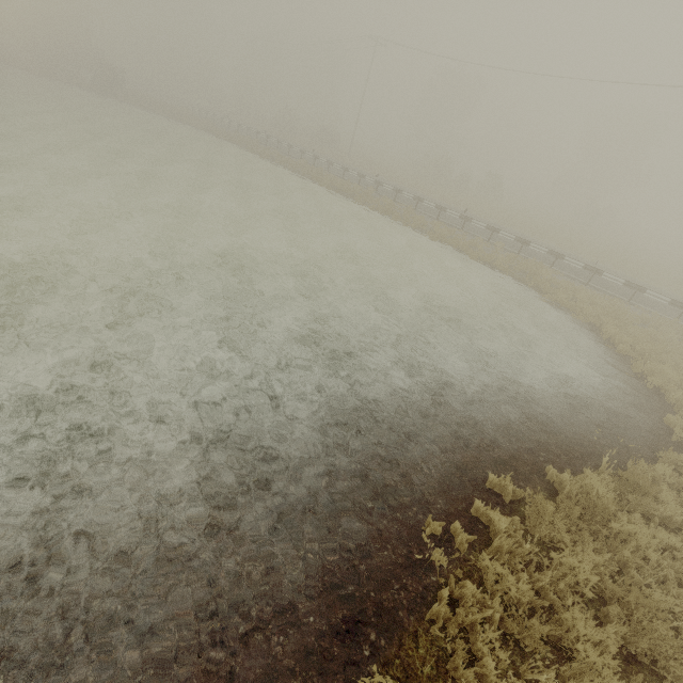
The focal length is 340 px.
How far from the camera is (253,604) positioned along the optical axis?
12.6 ft

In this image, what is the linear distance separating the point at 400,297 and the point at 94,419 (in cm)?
972

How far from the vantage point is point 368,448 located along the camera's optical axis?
20.0ft

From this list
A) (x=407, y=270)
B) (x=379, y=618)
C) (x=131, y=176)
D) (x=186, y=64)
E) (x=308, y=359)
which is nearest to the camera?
(x=379, y=618)

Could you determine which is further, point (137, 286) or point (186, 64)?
point (186, 64)

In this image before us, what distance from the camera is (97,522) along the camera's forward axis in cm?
421

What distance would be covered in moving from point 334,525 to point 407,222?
20.2m

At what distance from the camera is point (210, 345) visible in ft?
25.1

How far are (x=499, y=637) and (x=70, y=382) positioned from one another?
24.5 feet

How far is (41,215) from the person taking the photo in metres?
11.7

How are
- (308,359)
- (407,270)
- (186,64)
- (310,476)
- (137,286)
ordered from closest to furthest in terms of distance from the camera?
(310,476) < (308,359) < (137,286) < (407,270) < (186,64)

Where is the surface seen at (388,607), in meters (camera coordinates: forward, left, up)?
(4.10, -0.57, -3.19)

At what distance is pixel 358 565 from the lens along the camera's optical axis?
442 cm

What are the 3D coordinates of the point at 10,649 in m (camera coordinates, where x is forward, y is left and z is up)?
(3.19, 3.09, -2.87)

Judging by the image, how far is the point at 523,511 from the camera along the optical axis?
568 cm

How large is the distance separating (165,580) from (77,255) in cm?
972

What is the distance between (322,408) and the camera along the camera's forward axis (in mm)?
6711

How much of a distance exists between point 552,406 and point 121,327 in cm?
1041

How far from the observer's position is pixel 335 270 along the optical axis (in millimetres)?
13258

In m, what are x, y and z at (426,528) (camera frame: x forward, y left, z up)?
(5.05, -1.25, -2.77)

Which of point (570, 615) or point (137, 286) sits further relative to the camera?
point (137, 286)
